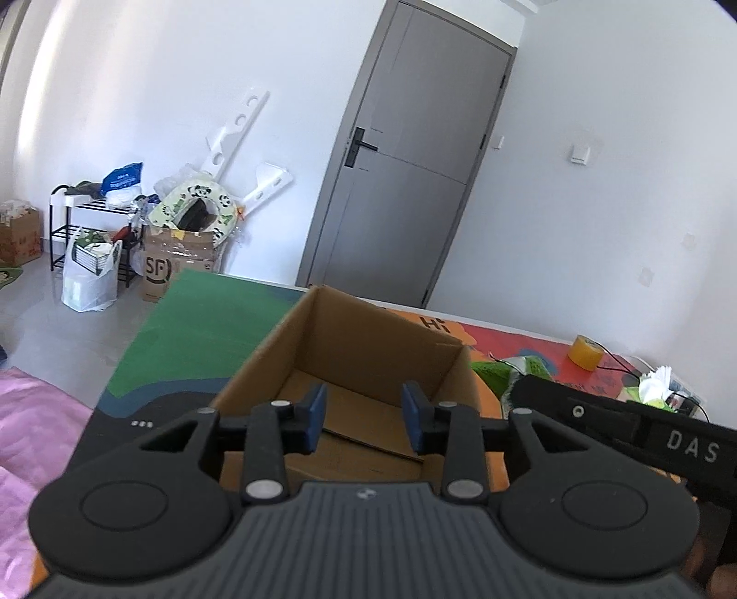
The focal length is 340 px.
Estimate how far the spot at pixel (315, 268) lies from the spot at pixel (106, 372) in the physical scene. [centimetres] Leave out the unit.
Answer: 132
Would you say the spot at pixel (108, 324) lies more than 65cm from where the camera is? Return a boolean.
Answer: true
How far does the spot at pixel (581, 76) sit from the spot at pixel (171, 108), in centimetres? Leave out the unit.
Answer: 211
